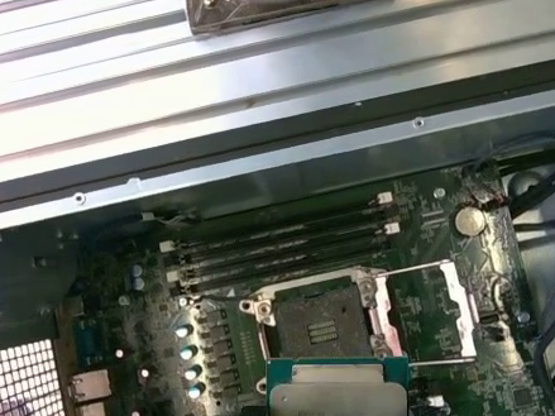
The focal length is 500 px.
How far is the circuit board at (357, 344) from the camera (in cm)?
33.1
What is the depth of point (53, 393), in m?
0.29
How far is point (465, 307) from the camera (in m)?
0.34
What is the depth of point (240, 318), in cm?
34.1
